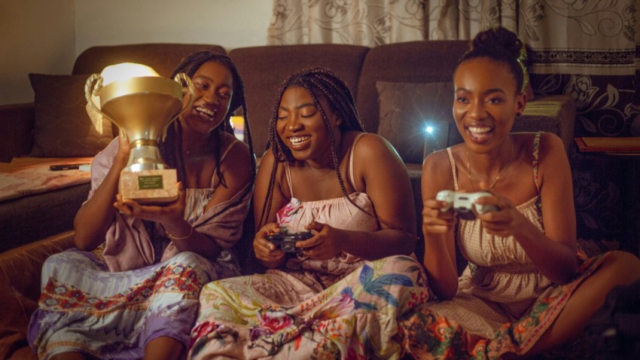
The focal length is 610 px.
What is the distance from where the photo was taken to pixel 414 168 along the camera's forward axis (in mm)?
2340

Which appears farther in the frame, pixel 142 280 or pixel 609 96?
pixel 609 96

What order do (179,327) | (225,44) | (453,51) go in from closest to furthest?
1. (179,327)
2. (453,51)
3. (225,44)

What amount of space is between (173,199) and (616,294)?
0.93 m

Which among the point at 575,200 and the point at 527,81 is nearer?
the point at 527,81

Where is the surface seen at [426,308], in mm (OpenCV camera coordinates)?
(244, 294, 1401)

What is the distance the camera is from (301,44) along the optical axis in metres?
3.00

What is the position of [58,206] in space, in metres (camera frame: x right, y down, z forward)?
(-0.90, 0.09, 2.10)

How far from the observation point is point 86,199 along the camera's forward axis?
227 centimetres

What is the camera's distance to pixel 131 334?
1.56m

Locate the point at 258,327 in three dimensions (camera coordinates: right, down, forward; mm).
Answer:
(-142, 340, 1415)

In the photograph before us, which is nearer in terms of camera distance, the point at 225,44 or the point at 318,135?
the point at 318,135

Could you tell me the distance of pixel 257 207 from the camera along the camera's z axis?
5.74 feet

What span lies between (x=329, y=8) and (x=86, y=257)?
1.97 m

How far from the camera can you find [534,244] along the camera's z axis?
127cm

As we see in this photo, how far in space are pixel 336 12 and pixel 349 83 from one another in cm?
53

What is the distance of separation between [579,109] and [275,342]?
6.64ft

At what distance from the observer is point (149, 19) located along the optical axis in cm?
359

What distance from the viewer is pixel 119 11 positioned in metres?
3.64

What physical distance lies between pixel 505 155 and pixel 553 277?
0.32 metres

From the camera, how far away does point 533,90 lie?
279 centimetres

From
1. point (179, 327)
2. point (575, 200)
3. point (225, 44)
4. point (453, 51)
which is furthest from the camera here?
point (225, 44)

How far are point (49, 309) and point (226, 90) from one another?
2.45 feet
